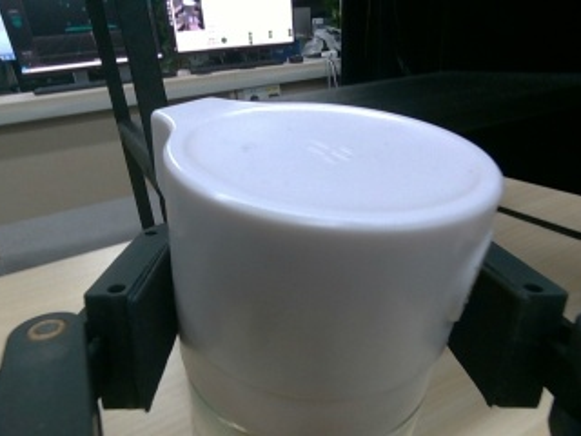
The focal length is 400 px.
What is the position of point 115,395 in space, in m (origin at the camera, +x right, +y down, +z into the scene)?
(-0.032, 0.032, 0.070)

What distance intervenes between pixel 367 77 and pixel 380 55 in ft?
0.376

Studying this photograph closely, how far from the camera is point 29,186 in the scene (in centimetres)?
126.8

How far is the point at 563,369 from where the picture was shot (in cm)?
6.7

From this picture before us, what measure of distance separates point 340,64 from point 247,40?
535 millimetres

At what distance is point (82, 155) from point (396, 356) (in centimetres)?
146.2

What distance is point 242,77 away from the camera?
1.524 m

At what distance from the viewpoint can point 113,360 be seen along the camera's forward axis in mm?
68

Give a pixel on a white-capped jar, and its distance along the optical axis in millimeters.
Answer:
(325, 273), 53 millimeters

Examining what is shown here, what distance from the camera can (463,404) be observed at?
21.0cm

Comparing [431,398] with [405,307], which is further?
[431,398]

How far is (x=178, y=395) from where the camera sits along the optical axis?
0.228 m

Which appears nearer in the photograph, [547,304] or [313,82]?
[547,304]

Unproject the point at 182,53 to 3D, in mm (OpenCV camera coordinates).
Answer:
(-496, -754, 1785)

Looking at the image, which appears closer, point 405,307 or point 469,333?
point 405,307

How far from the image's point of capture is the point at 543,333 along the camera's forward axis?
70 mm

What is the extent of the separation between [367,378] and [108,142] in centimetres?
145.2

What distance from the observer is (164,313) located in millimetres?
79
